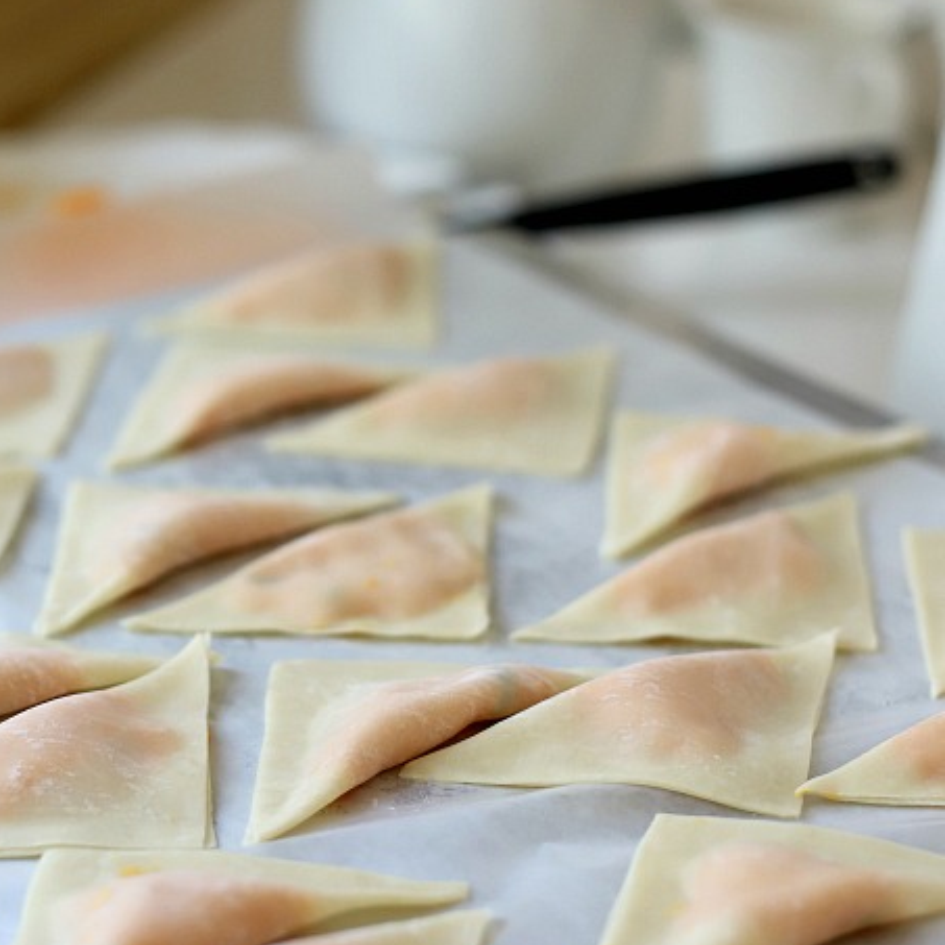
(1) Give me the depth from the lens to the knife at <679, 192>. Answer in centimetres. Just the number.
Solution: 110.3
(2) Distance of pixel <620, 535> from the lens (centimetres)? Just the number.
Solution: 89.3
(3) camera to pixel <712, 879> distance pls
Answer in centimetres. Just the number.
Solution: 75.8
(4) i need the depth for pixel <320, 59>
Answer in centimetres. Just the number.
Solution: 118.8
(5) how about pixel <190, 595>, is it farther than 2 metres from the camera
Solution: Nope.
